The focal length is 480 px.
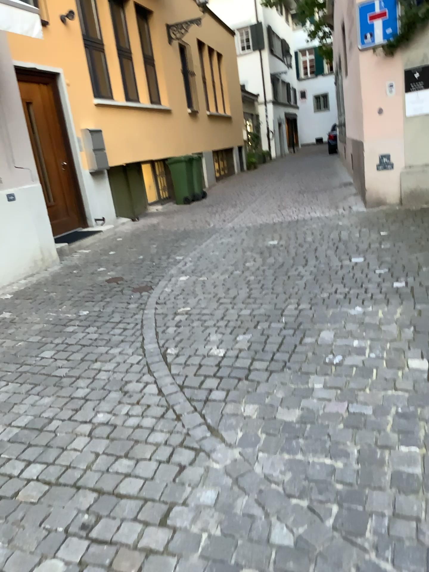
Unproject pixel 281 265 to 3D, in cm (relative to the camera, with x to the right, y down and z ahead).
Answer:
(67, -14, 464)

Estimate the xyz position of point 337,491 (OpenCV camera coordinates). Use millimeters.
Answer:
(468, 801, 1796)

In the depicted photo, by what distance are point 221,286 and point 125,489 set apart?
99.8 inches

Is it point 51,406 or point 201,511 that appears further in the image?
point 51,406

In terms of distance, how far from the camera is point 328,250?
16.1 ft

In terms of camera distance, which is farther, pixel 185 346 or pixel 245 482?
pixel 185 346

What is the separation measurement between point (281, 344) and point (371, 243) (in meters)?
2.32

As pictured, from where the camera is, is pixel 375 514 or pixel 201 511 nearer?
pixel 375 514

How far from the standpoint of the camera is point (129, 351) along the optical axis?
10.7ft

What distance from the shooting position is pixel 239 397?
2.52 m

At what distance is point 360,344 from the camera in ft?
9.44

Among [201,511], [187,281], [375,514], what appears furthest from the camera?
[187,281]

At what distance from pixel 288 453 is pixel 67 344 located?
6.66 feet

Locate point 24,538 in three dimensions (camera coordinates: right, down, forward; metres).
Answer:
(-0.69, 0.95, 1.75)

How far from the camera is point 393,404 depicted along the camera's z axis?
2260mm

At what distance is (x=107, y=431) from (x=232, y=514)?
85 centimetres

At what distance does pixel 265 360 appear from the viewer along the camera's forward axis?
287 centimetres

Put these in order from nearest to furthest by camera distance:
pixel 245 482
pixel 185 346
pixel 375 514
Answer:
1. pixel 375 514
2. pixel 245 482
3. pixel 185 346

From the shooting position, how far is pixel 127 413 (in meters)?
2.50

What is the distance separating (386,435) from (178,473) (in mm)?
910

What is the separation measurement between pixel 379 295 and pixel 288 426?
1.69m

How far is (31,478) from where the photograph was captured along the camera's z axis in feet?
6.78

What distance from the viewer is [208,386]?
2676mm
